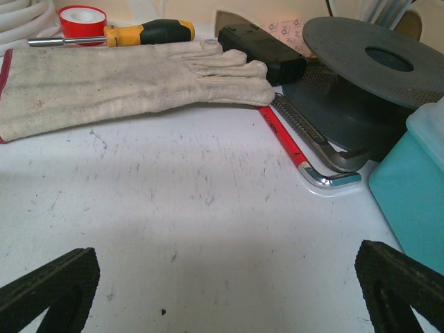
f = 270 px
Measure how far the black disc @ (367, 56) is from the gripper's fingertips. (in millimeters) 256 millimeters
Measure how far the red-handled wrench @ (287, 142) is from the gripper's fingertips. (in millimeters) 176 millimeters
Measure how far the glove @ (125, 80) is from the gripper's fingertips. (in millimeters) 200 millimeters
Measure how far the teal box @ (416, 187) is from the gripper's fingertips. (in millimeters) 165 millimeters
